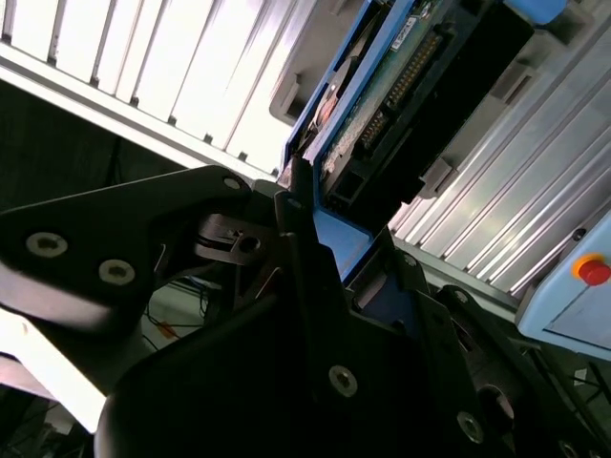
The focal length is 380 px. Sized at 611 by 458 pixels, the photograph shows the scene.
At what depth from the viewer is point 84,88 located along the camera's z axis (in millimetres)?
365

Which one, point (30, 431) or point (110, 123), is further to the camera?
point (30, 431)

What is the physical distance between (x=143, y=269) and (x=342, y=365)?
1.64 inches

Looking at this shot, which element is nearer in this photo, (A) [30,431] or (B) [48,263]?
(B) [48,263]

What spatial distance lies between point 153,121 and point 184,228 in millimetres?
330

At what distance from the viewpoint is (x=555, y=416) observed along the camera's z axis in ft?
0.292

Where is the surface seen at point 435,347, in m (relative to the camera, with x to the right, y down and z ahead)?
(0.030, 0.027, 0.085)

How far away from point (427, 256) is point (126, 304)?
449 mm

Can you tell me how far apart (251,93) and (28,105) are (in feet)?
3.794

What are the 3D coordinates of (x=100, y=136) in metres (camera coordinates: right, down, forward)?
(-0.658, -0.290, 1.211)

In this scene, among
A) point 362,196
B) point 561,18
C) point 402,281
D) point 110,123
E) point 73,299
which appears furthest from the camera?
point 110,123

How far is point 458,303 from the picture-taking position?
11.7 centimetres

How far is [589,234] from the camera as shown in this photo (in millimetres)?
418

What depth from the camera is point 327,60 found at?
0.348 metres

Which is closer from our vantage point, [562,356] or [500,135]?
[500,135]

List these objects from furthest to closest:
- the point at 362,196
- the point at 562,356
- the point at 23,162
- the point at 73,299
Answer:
the point at 562,356 > the point at 23,162 > the point at 362,196 > the point at 73,299

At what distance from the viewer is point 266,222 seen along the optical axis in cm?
11.2

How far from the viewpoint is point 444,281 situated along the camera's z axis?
1.623ft

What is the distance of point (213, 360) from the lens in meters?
0.065

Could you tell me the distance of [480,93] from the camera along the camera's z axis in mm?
115

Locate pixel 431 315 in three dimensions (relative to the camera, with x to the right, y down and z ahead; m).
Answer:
(0.032, 0.022, 0.096)

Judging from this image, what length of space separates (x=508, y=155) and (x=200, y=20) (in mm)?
338

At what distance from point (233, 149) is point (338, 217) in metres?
0.291
